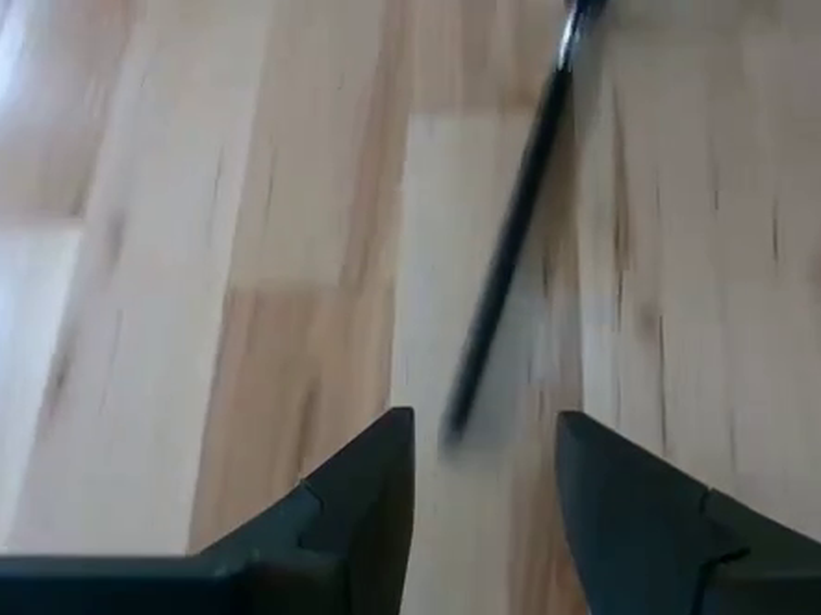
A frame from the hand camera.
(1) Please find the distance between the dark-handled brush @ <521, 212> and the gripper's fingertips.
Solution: 2.6 in
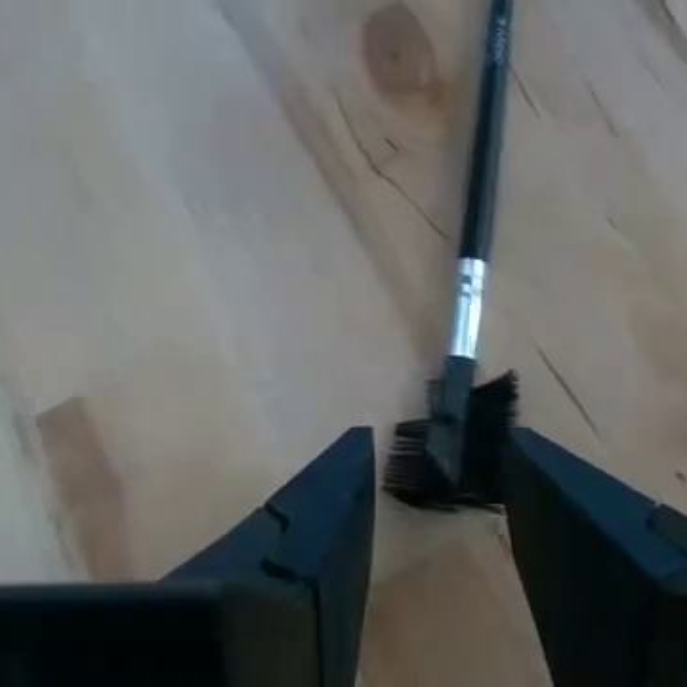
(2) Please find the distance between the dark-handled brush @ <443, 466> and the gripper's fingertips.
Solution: 0.4 in
